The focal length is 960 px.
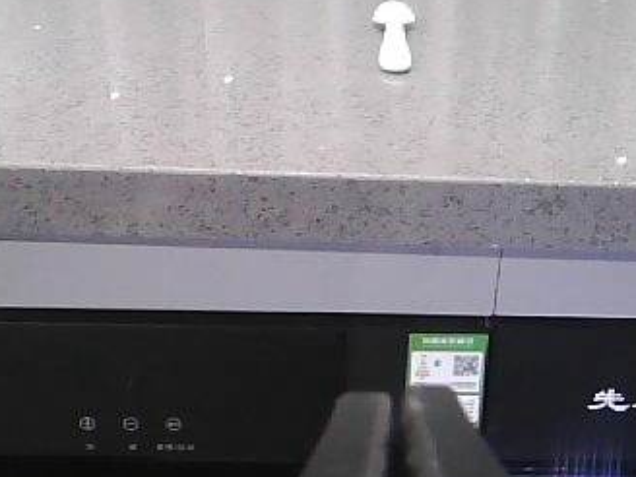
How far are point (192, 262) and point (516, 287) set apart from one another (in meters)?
0.18

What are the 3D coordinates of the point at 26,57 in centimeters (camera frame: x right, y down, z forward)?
(-19.6, -12.3, 67.2)

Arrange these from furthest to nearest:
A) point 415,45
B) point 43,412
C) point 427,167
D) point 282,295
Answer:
point 415,45 → point 43,412 → point 282,295 → point 427,167

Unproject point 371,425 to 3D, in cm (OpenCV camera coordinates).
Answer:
(0.6, 2.1, 10.7)

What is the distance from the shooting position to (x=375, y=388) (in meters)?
0.57

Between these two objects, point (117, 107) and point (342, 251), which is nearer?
point (342, 251)

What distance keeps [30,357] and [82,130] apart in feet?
0.43

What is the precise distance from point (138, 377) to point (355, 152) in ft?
0.59

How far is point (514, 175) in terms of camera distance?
496 millimetres

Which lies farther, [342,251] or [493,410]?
[493,410]

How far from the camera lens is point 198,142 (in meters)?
0.53

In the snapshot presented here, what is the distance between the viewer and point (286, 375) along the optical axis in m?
0.56

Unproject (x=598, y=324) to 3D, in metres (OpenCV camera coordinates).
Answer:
(0.158, 0.049, 0.541)

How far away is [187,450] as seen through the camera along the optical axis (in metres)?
0.59

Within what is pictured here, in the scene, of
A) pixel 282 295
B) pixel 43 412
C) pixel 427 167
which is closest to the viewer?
pixel 427 167

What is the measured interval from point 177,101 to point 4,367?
0.18 metres

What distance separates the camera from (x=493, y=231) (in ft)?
1.65

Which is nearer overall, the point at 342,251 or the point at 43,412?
the point at 342,251

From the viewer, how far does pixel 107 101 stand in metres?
0.59

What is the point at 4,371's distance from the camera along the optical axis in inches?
22.20

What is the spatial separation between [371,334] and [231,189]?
0.12m

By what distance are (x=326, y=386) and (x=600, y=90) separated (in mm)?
267

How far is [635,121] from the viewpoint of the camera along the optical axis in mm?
574
